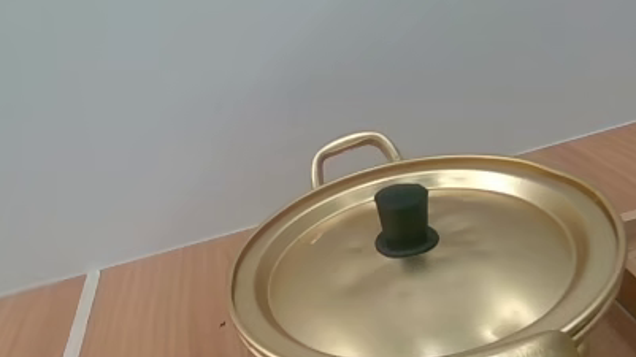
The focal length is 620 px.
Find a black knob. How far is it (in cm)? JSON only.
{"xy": [403, 203], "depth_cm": 25.3}
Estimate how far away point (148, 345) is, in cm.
38.7
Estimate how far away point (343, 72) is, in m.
0.430
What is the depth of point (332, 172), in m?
0.471
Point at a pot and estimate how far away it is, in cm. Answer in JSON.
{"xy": [427, 295], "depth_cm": 23.8}
